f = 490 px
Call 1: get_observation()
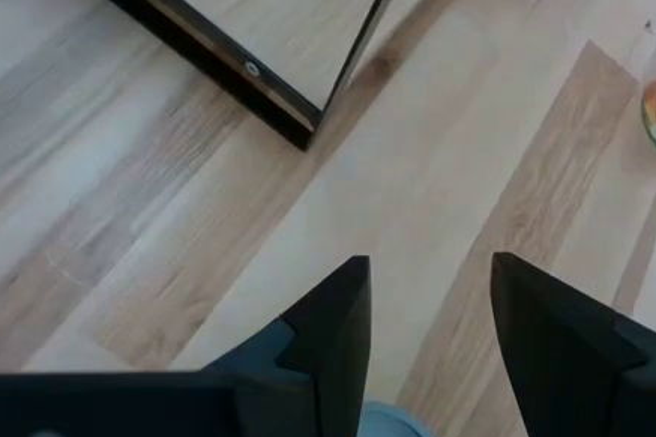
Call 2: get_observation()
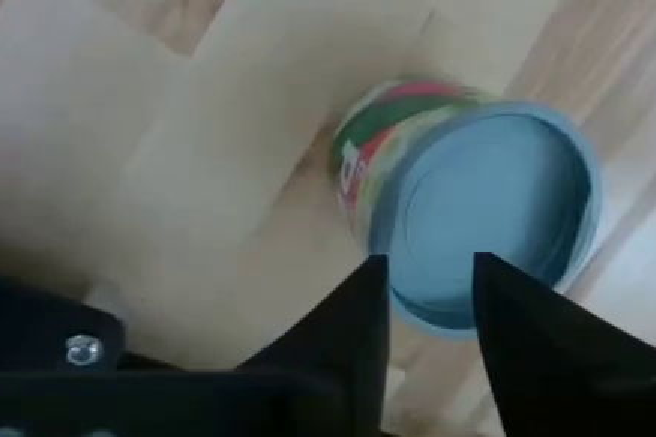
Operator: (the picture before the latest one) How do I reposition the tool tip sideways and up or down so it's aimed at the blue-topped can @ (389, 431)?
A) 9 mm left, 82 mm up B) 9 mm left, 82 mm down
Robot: B)
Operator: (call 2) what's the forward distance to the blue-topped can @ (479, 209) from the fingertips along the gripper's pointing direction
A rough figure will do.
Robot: 18 mm.
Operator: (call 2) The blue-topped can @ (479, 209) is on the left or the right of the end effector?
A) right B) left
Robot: A)
